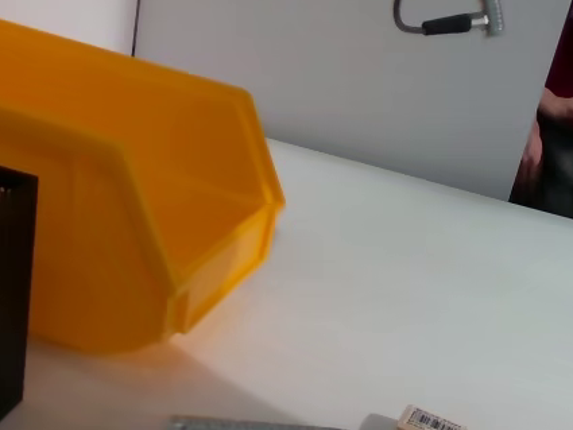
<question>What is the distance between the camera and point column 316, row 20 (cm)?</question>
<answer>77.8cm</answer>
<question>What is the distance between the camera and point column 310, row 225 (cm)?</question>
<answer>62.5cm</answer>
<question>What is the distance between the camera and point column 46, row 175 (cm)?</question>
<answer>38.0cm</answer>
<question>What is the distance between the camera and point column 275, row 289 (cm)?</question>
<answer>52.0cm</answer>
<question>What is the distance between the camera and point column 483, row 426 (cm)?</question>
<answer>41.9cm</answer>
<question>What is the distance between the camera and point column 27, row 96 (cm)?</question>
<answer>50.7cm</answer>
